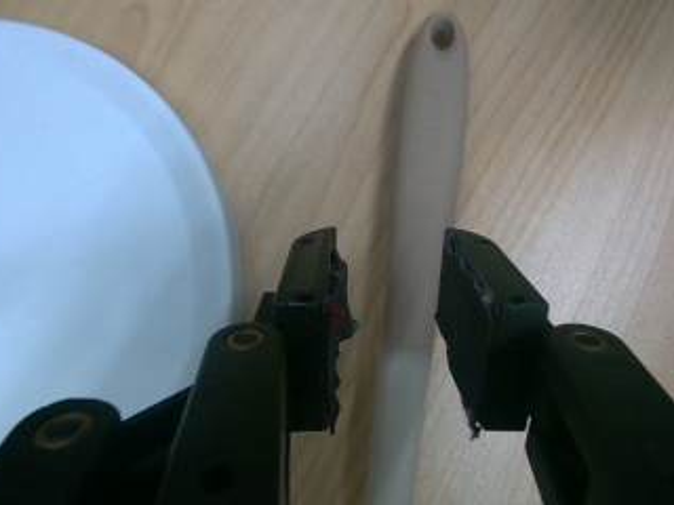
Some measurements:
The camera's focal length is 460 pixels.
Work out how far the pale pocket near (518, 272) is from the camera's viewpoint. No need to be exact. I can't see the pale pocket here.
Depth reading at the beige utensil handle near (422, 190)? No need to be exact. About 14 cm.
